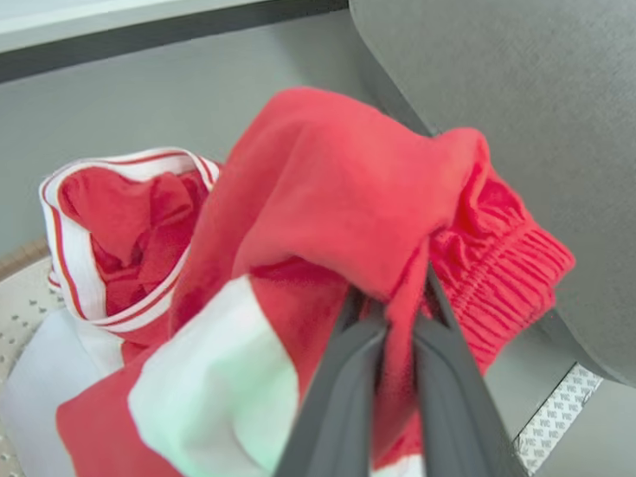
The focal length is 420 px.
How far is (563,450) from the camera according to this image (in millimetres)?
450

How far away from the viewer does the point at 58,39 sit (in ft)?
1.470

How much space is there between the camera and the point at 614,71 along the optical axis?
272mm

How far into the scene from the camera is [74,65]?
49.3cm

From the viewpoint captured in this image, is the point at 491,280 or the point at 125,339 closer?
the point at 491,280

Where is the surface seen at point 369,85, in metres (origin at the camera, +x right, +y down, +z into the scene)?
(0.065, -0.192, 0.522)

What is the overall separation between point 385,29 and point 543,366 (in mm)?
436

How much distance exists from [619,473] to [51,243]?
61.5cm

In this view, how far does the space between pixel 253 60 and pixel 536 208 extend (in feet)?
1.309

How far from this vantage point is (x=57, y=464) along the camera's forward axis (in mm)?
292

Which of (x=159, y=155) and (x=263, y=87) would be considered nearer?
(x=159, y=155)

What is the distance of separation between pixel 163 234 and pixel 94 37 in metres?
0.305

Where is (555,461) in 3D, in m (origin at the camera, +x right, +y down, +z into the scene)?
(0.269, 0.256, 0.443)

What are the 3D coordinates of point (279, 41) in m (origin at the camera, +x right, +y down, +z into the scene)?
(-0.052, -0.268, 0.579)

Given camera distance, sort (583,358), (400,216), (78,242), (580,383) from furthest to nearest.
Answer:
1. (580,383)
2. (583,358)
3. (78,242)
4. (400,216)

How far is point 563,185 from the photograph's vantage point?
330 mm

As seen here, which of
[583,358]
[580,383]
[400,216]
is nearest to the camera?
[400,216]

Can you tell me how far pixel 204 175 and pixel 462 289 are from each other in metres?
0.228

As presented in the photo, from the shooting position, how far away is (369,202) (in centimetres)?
9.2

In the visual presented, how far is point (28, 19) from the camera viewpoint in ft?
1.397

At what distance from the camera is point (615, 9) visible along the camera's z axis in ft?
0.871

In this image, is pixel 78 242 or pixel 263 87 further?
pixel 263 87

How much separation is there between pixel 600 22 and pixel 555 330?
315 mm
